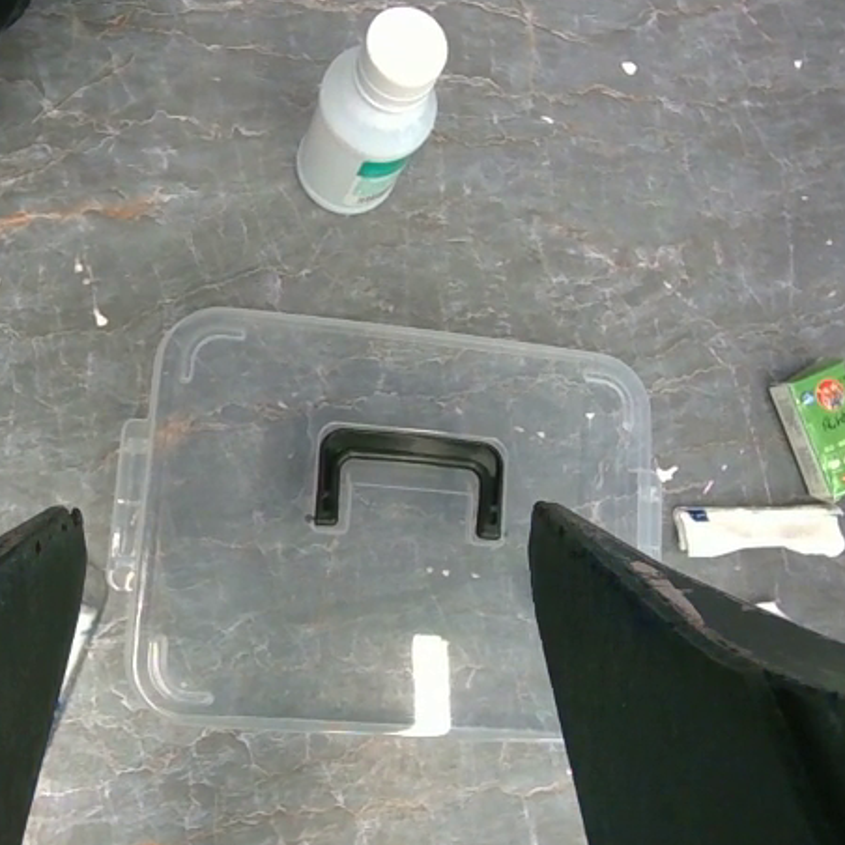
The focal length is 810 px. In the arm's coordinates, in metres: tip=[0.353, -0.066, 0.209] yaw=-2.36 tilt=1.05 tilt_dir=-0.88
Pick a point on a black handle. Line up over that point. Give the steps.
Black handle: pixel (436, 449)
Where the gripper would land: (230, 541)
Gap right in the image ≈ 0.083 m
Gap up in the image ≈ 0.036 m
Image right, in the arm's axes = (cos(yaw), sin(yaw)) = (cos(-2.36), sin(-2.36)) = (-0.710, -0.704)
Image up, in the arm's axes = (-sin(yaw), cos(yaw)) = (0.704, -0.710)
Move = gap right × image right + gap up × image up = 0.083 × (-0.710, -0.704) + 0.036 × (0.704, -0.710) = (-0.034, -0.084) m
Goal = tip + move = (0.353, -0.066) + (-0.034, -0.084) = (0.319, -0.150) m
Distance to move = √((-0.034)² + (-0.084)²) = 0.091 m
Lined up before moving (within 0.02 m)? 0.091 ≥ 0.02, so no
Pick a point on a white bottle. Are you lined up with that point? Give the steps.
White bottle: pixel (374, 113)
Where the gripper would land: (230, 541)
Gap right in the image ≈ 0.045 m
Gap up in the image ≈ 0.153 m
Image right, in the arm's axes = (cos(yaw), sin(yaw)) = (cos(-2.36), sin(-2.36)) = (-0.710, -0.704)
Image up, in the arm's axes = (-sin(yaw), cos(yaw)) = (0.704, -0.710)
Move = gap right × image right + gap up × image up = 0.045 × (-0.710, -0.704) + 0.153 × (0.704, -0.710) = (0.076, -0.140) m
Goal = tip + move = (0.353, -0.066) + (0.076, -0.140) = (0.429, -0.206) m
Distance to move = √(0.076² + (-0.140)²) = 0.159 m
Lined up (within 0.02 m)? 0.159 ≥ 0.02, so no
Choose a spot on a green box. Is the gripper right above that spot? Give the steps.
Green box: pixel (821, 410)
Where the gripper would land: (230, 541)
Gap right in the image ≈ 0.273 m
Gap up in the image ≈ 0.059 m
Image right, in the arm's axes = (cos(yaw), sin(yaw)) = (cos(-2.36), sin(-2.36)) = (-0.710, -0.704)
Image up, in the arm's axes = (-sin(yaw), cos(yaw)) = (0.704, -0.710)
Move = gap right × image right + gap up × image up = 0.273 × (-0.710, -0.704) + 0.059 × (0.704, -0.710) = (-0.152, -0.234) m
Goal = tip + move = (0.353, -0.066) + (-0.152, -0.234) = (0.201, -0.300) m
Distance to move = √((-0.152)² + (-0.234)²) = 0.279 m
Lined up (within 0.02 m)? 0.279 ≥ 0.02, so no
